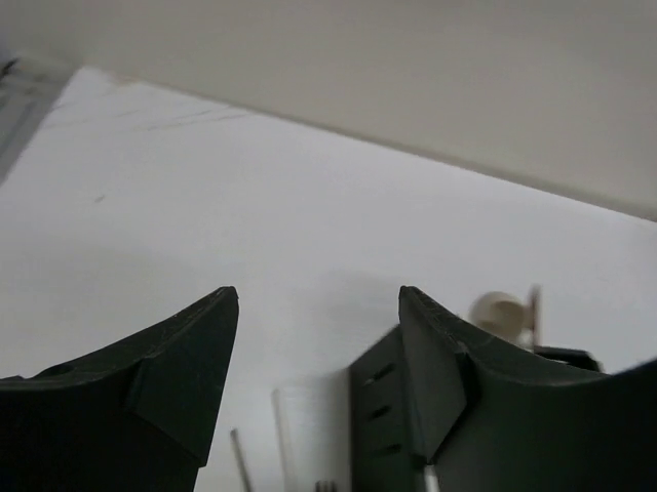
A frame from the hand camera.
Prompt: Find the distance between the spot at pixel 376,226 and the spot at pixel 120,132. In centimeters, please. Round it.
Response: Around 35 cm.

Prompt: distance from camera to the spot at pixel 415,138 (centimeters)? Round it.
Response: About 64 cm from the camera.

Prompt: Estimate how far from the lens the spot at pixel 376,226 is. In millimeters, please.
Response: Around 555 mm.

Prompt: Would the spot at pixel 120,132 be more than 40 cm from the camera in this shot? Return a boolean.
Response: true

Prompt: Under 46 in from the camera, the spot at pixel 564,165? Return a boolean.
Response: true

